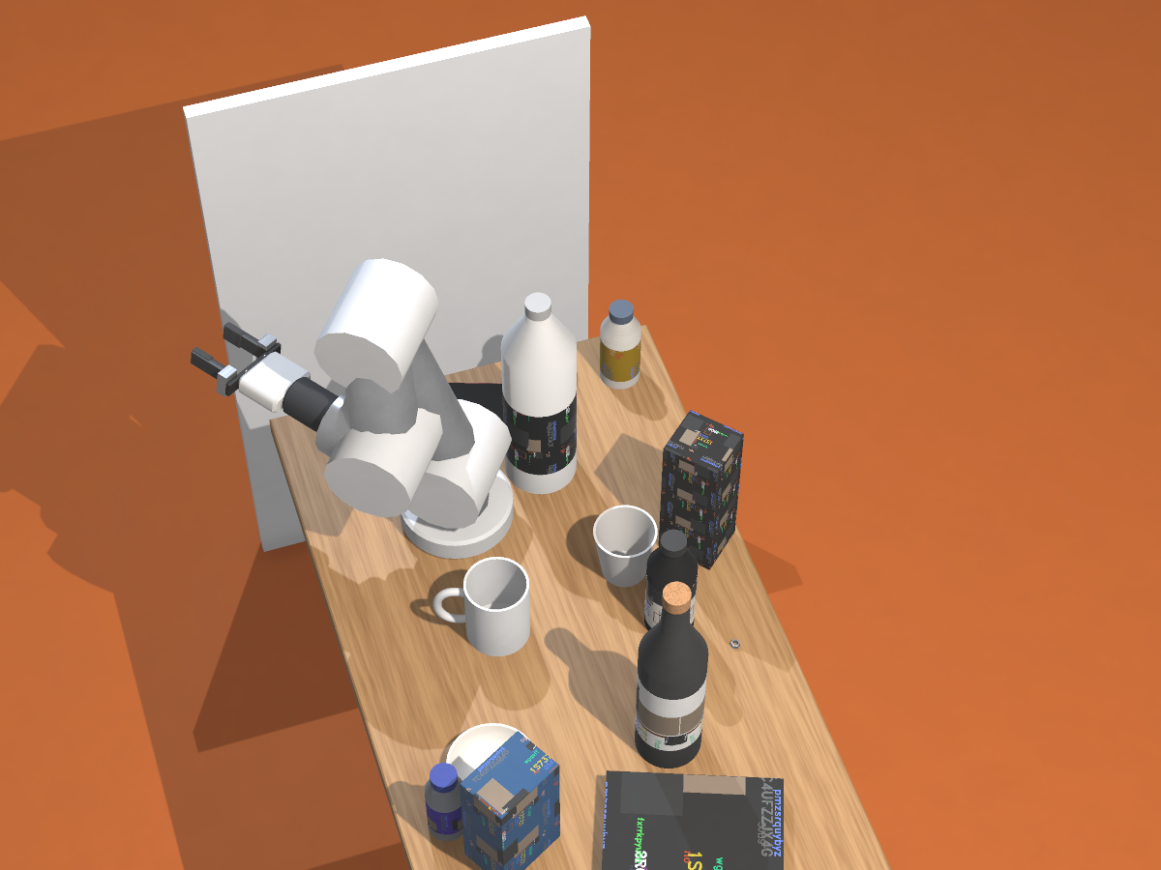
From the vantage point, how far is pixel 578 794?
8.944 feet

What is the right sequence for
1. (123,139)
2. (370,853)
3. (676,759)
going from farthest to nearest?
(123,139)
(370,853)
(676,759)

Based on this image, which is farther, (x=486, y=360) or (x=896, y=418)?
(x=896, y=418)

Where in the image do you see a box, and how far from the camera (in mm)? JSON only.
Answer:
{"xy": [701, 485], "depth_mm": 2787}

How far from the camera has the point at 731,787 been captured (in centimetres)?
270.0

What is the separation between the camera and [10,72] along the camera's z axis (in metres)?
4.34

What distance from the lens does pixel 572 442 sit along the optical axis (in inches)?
115.39

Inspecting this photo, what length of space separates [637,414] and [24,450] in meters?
1.23

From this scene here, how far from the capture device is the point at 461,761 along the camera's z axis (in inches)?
108.02

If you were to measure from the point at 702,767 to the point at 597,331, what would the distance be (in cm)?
135.8

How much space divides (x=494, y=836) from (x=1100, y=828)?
1.20m

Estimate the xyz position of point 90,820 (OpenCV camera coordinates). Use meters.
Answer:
(-0.693, 0.546, 3.440)

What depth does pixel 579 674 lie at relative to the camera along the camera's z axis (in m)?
2.82

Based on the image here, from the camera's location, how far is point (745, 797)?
8.835 ft

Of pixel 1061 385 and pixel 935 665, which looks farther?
pixel 1061 385

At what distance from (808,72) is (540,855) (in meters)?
2.06

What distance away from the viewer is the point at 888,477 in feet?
12.49

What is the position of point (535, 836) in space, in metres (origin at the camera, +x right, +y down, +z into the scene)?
(-0.049, 0.436, 2.635)
